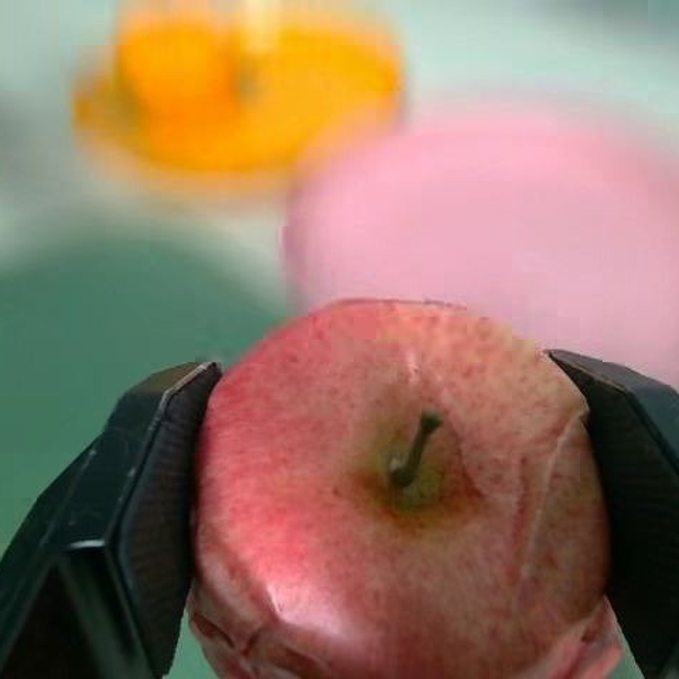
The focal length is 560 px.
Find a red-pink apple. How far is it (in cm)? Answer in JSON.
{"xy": [345, 566], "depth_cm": 6.7}
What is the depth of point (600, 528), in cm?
7.2
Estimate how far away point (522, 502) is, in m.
0.071
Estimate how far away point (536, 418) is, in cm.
7.8
